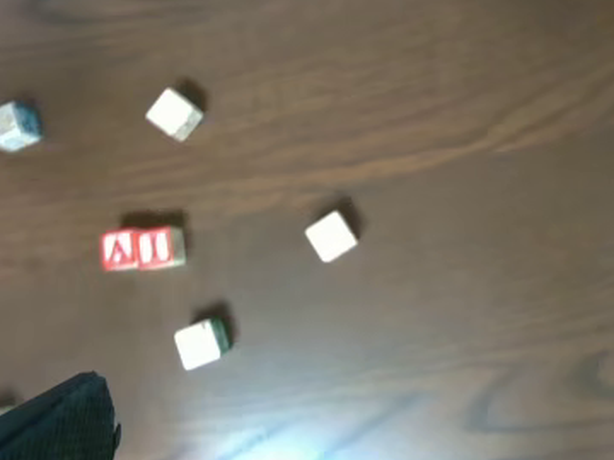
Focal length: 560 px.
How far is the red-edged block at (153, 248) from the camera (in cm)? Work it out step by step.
Physical span ~ 3.6 cm
Endpoints: (136, 250), (182, 245)
Apparent span = sqrt((182 - 136)**2 + (250 - 245)**2) = 46 px
Depth = focal length * physical span / apparent span = 560 * 3.6 / 46 = 43.8 cm
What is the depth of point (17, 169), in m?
0.51
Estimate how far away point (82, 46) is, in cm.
52.0
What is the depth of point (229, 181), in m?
0.49
